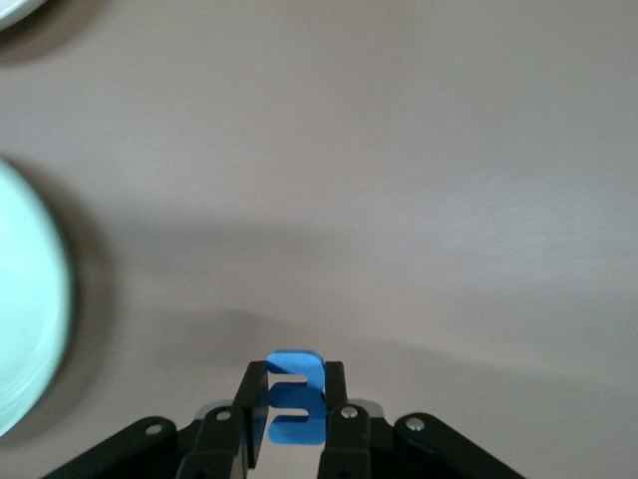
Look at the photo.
Quick sanity check: is the blue letter near x=296, y=398 closer than 0.039 meters to the end effector tips?
a: Yes b: No
a
